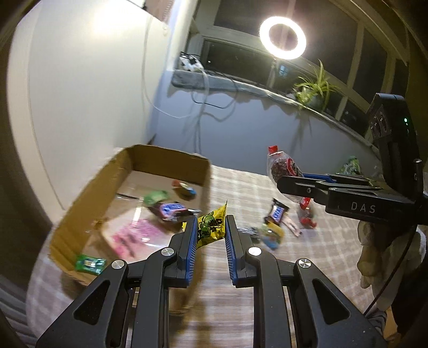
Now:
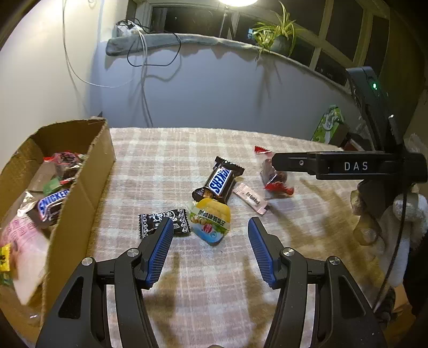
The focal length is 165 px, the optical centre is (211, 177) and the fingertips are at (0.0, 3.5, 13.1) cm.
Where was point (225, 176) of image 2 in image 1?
[279, 211]
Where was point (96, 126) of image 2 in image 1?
[202, 162]
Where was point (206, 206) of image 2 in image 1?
[272, 227]
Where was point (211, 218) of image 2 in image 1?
[275, 233]
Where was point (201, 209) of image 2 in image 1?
[270, 228]
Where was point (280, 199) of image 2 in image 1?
[308, 229]
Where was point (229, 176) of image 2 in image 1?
[282, 212]
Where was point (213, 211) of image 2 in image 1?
[275, 230]
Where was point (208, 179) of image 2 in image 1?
[269, 212]
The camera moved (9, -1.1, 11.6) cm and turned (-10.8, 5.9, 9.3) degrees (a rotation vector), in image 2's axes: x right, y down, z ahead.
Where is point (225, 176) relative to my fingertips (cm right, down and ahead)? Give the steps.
In image 1: (279, 211)
Lens distortion: too large to triangulate
Depth ~ 19.6 cm
Right of the camera = (x - centre x) * depth / focal length = (225 - 211) * 19.6 / 165 = 1.7 cm
Down from the camera = (y - centre y) * depth / focal length = (176 - 177) * 19.6 / 165 = -0.1 cm
Offset = (right, down, depth) - fingertips = (1.7, -0.1, 19.6) - (0.0, 3.5, 13.1) = (1.7, -3.6, 6.5) cm
Would the fingertips close on that exact spot? no
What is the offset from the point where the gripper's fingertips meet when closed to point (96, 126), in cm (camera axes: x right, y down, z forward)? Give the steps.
In image 1: (202, 162)
Lens distortion: too large to triangulate
Depth ~ 17.4 cm
Right of the camera ~ -15.3 cm
Down from the camera ~ -6.9 cm
Offset = (right, down, depth) - fingertips = (-15.3, -6.9, 17.4) - (0.0, 3.5, 13.1) = (-15.3, -10.4, 4.3) cm
Would the fingertips close on that exact spot? no
